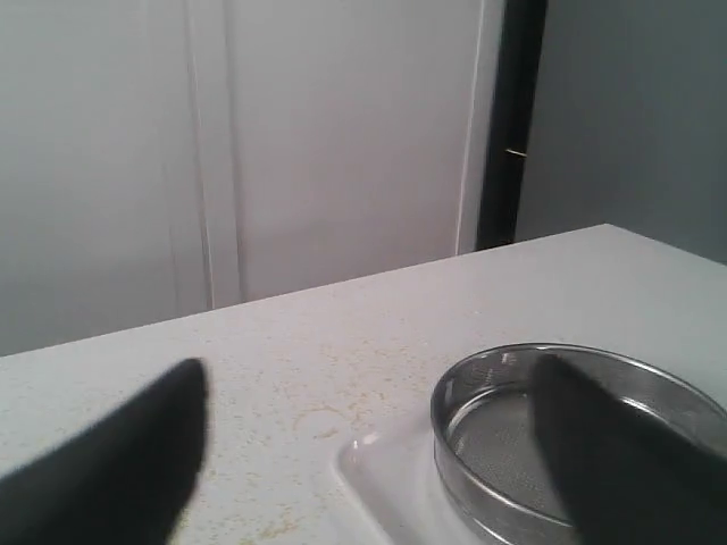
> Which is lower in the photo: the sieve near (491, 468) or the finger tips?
the sieve near (491, 468)
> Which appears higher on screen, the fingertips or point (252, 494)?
the fingertips
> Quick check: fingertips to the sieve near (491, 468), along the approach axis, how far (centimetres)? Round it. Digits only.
22
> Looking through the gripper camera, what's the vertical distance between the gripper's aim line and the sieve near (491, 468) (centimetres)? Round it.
down: 22
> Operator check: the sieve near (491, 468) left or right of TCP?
right
